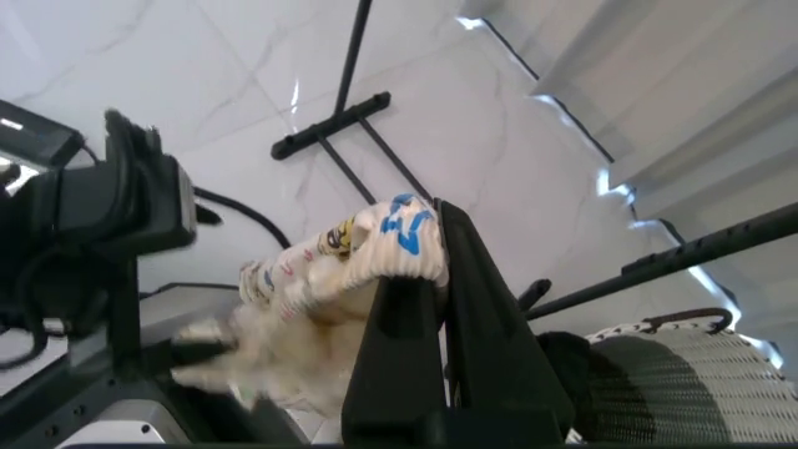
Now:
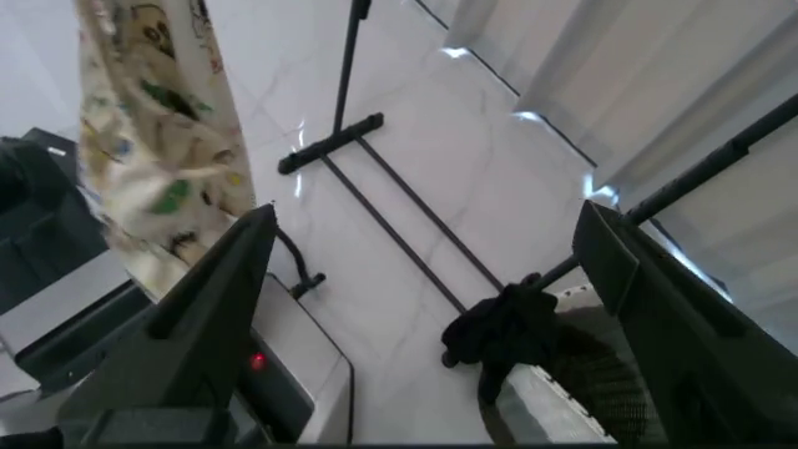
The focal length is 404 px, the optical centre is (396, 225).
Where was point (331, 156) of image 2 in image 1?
[330, 140]
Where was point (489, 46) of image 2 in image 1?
[509, 19]
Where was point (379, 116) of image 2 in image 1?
[386, 96]
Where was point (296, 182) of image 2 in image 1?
[291, 170]
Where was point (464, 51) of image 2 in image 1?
[480, 23]
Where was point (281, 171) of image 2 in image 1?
[274, 156]
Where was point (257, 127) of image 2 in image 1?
[248, 103]
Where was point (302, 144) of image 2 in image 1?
[298, 123]
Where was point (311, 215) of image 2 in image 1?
[307, 208]
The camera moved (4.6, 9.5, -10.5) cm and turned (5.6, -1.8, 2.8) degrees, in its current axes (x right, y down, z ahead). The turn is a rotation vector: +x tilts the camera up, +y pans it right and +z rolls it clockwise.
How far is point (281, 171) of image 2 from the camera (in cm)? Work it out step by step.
In image 1: (274, 156)
Lens distortion: small
Without the rotation = (274, 156) rotated by (-5.6, 1.8, -2.8) degrees = (287, 202)
Parallax in y = 202 − 171 = 31 px
Pixels from centre = 202 − 225 = -23 px
Depth = (focal length × move down − pixels from centre × move ahead) ÷ parallax = (404 × 9.5 − (-23) × (-10.5)) ÷ 31 = (3838 − 241.5) ÷ 31 = 3596.5 ÷ 31 = 116.0 cm
